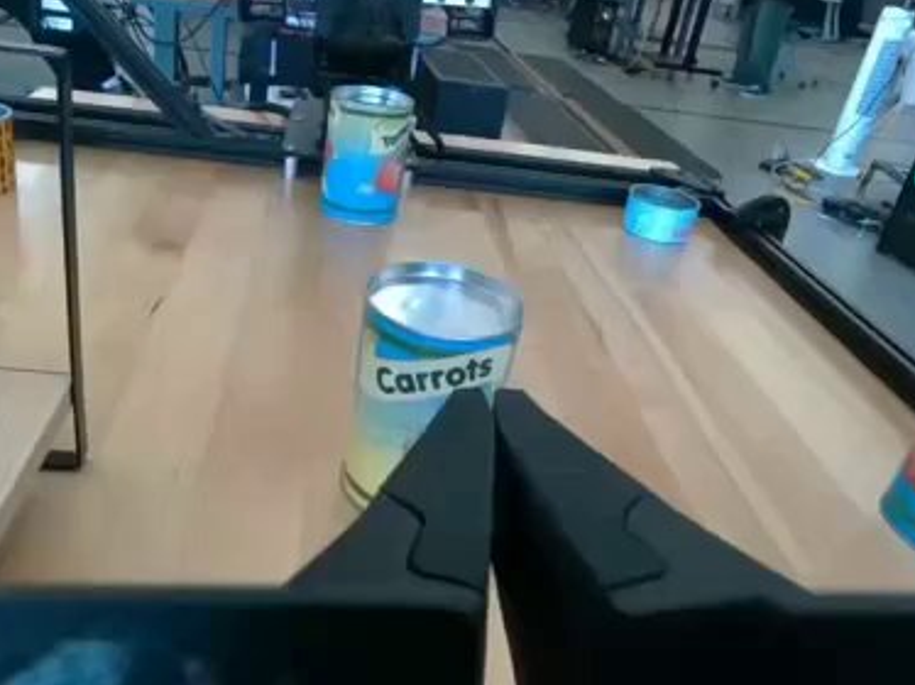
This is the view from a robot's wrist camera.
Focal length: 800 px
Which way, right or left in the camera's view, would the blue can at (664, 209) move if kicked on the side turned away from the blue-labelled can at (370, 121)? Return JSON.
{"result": "left"}

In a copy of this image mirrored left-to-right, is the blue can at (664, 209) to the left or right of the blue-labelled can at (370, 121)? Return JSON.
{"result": "left"}

